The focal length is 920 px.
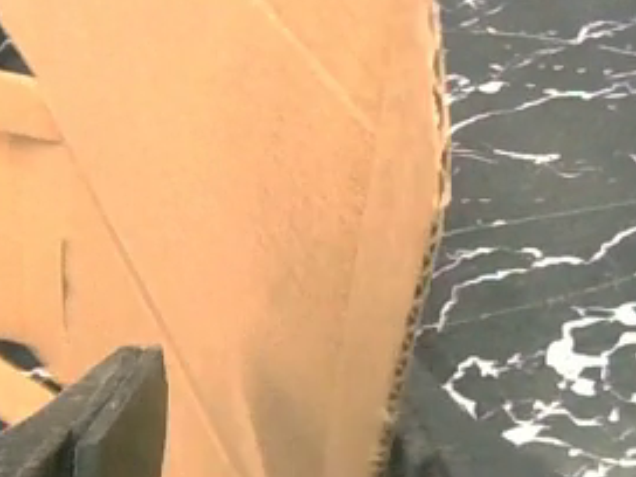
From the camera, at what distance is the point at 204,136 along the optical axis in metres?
0.168

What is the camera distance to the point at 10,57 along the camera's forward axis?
20.40 inches

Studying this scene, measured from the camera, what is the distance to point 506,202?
398mm

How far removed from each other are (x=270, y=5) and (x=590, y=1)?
336 millimetres

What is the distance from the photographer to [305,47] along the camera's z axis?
0.125 m

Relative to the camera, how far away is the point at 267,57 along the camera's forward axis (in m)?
0.136

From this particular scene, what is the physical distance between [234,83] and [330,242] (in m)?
0.035

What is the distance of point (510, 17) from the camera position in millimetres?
438

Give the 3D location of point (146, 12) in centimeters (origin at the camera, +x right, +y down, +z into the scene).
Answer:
(-3.4, -4.4, 18.0)

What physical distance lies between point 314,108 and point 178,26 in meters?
0.051

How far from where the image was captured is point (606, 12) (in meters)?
0.426

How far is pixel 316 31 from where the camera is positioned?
0.399 feet

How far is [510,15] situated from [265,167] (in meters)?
0.324

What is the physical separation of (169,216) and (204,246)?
0.021 meters

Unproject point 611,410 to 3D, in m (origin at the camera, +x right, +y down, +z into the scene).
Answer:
(0.111, 0.065, 0.348)

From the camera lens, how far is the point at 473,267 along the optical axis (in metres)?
0.389

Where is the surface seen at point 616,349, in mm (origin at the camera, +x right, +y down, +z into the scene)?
(116, 43, 359)
